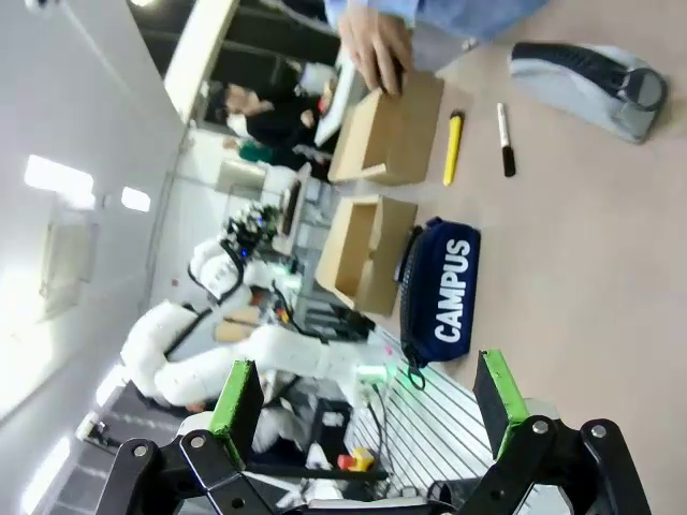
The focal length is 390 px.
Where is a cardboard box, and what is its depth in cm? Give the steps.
Pixel: (378, 214)
Endpoints: (350, 307), (377, 196)
Size in the image = sqrt((377 - 350)^2 + (307 - 196)^2) = 114 px
Actual size ≈ 23.5 cm
Distance from the camera = focal length * actual size / size in the image = 390 * 23.5 / 114 = 80.4 cm
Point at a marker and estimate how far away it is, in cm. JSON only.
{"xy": [456, 117], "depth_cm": 67.0}
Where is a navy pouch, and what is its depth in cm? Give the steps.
Pixel: (437, 267)
Endpoints: (429, 361), (441, 220)
Size in the image = sqrt((441 - 429)^2 + (361 - 220)^2) = 142 px
Actual size ≈ 20.3 cm
Distance from the camera = focal length * actual size / size in the image = 390 * 20.3 / 142 = 55.8 cm
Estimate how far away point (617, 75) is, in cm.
25.5
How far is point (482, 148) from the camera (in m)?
0.593
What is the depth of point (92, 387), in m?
3.319
